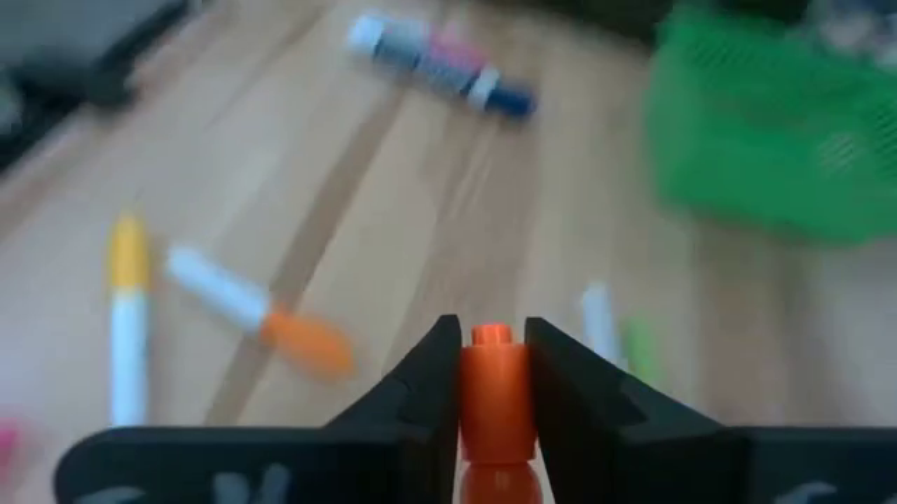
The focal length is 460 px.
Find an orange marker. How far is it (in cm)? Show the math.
Location: (310, 342)
Opposite edges: (167, 263), (352, 365)
Apparent size = sqrt((352 - 167)^2 + (365 - 263)^2) = 211 px
Real size ≈ 8.6 cm
Depth = focal length * real size / apparent size = 460 * 8.6 / 211 = 18.7 cm
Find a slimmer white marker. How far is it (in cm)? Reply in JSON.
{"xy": [129, 244], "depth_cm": 18.1}
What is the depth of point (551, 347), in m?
0.086
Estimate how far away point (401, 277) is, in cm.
20.6
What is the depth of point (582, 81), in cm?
31.3
